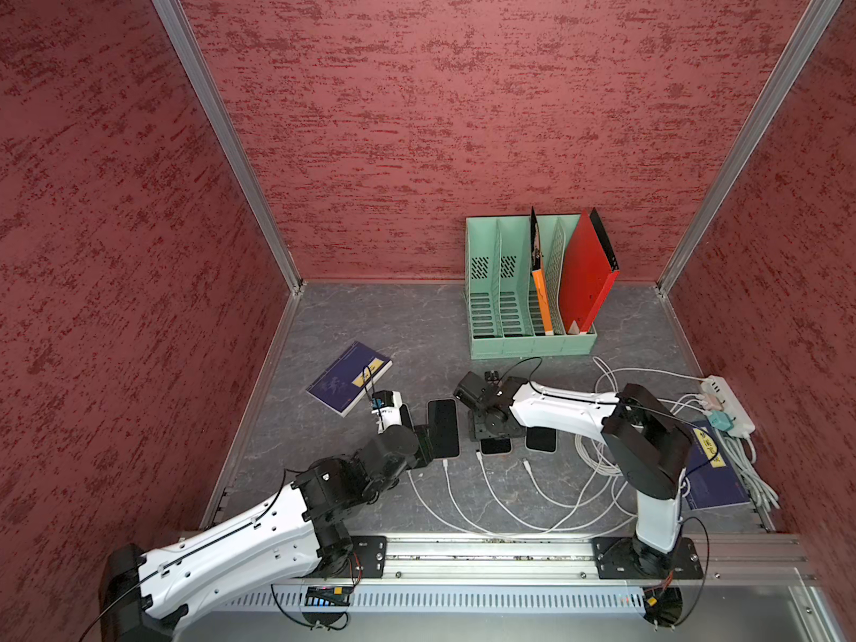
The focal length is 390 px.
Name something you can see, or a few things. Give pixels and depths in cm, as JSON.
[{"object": "orange folder", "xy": [535, 244], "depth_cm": 89.9}, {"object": "green file organizer", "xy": [504, 314], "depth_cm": 115.4}, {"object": "white power strip", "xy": [742, 426], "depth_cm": 90.0}, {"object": "red folder", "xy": [583, 271], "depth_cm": 99.9}]
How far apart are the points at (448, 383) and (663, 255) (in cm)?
77.0
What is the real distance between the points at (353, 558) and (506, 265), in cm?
80.7
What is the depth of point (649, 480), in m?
0.498
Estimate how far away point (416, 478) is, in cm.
85.2
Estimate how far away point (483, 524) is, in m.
0.797
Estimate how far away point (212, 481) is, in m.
0.872
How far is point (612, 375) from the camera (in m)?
1.021
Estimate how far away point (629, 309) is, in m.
1.176
